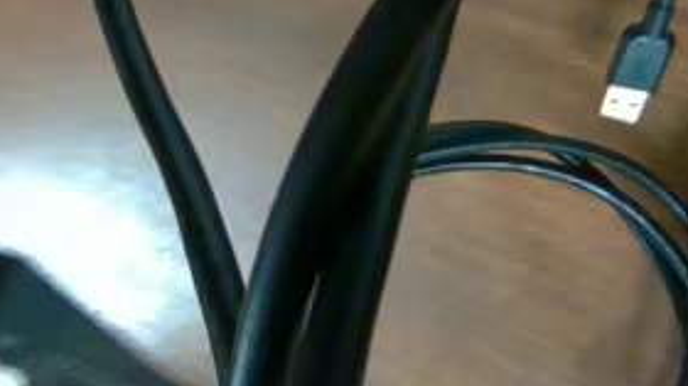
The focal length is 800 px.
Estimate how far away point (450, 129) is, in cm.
30.8
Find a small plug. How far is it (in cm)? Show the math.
Location: (642, 55)
Edges: (621, 119), (649, 35)
Apparent size = √((649 - 621)² + (119 - 35)²) = 89 px
Actual size ≈ 3.1 cm
Distance from the camera = focal length · actual size / apparent size = 800 · 3.1 / 89 = 27.9 cm
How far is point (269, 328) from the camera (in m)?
0.070
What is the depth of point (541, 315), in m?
0.307
